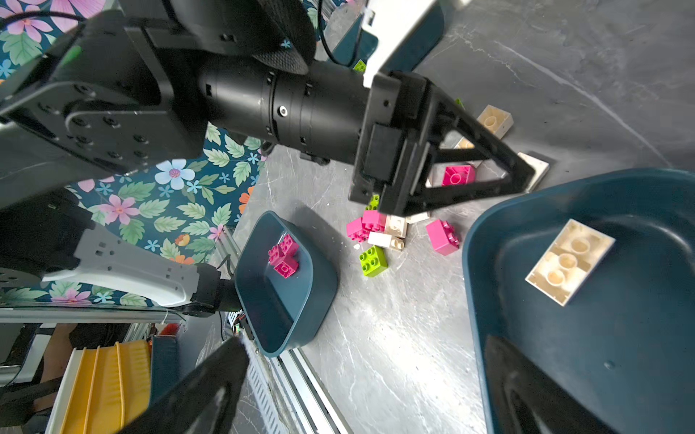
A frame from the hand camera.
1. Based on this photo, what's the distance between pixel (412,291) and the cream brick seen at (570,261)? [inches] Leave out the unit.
6.6
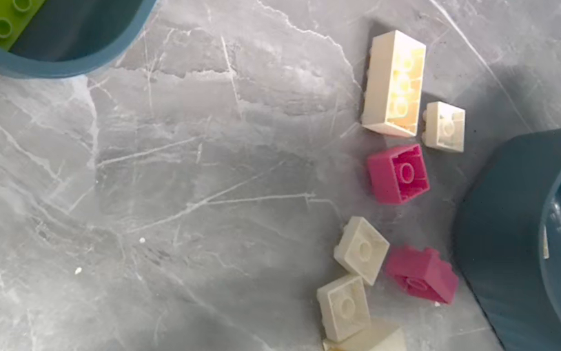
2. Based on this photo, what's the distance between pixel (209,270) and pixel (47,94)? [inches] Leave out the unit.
5.3
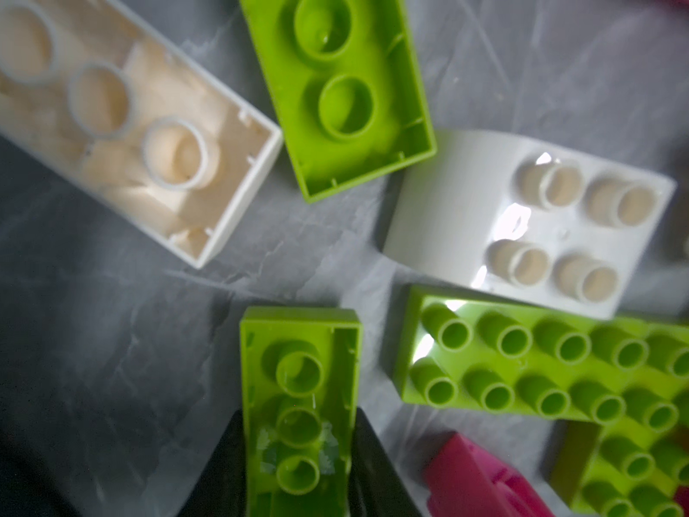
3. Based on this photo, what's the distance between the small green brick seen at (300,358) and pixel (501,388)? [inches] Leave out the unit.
2.2
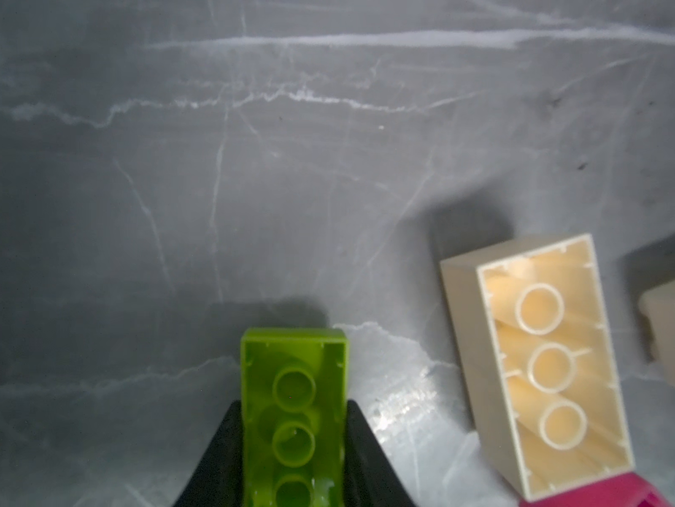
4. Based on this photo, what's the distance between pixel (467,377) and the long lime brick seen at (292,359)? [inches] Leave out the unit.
2.4
